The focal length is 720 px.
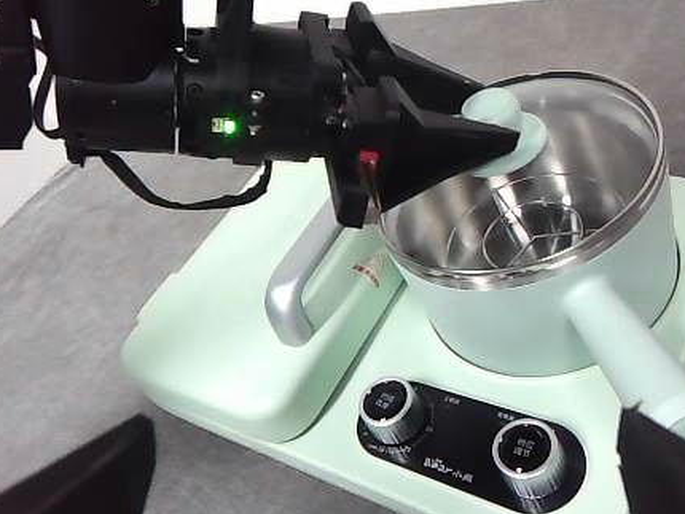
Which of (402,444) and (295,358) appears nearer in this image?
(402,444)

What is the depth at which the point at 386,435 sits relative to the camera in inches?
15.55

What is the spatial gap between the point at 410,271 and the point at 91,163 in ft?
2.260

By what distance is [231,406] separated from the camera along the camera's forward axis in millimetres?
435

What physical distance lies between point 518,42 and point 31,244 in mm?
597

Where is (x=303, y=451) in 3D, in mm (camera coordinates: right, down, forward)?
(-23, 115, 427)

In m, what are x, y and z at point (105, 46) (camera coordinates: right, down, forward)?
(-0.091, -0.081, 0.284)

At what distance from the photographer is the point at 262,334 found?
45.7 cm

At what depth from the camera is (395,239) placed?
1.298 feet

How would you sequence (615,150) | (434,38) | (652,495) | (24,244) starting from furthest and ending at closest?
1. (24,244)
2. (434,38)
3. (615,150)
4. (652,495)

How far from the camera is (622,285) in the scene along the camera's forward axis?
1.129 feet

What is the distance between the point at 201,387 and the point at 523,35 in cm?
50.5

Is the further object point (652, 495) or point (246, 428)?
point (246, 428)

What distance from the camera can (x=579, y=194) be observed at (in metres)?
0.399

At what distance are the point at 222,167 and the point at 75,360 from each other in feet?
0.853

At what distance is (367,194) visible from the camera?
0.329 metres

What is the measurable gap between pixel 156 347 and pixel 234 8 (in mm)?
272

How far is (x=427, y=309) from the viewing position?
1.349ft

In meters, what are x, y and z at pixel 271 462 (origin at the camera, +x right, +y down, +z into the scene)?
(-0.049, 0.143, 0.501)

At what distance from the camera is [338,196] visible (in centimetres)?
33.3

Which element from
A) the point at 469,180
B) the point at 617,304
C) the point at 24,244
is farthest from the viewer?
the point at 24,244

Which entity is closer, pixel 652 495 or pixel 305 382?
pixel 652 495

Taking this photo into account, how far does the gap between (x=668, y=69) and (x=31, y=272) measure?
0.682 meters
